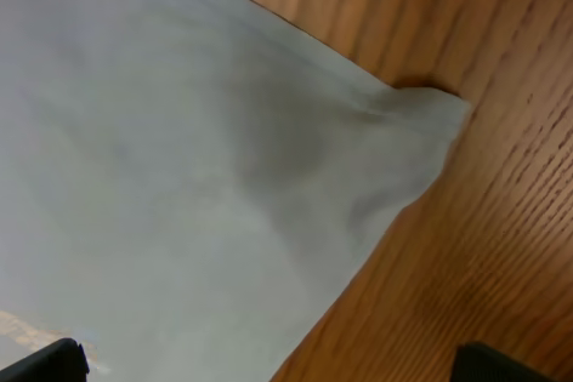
Give me the fingertip distance to the smooth cloth located at <157, 167>. [millimeters]
Answer:
approx. 123mm
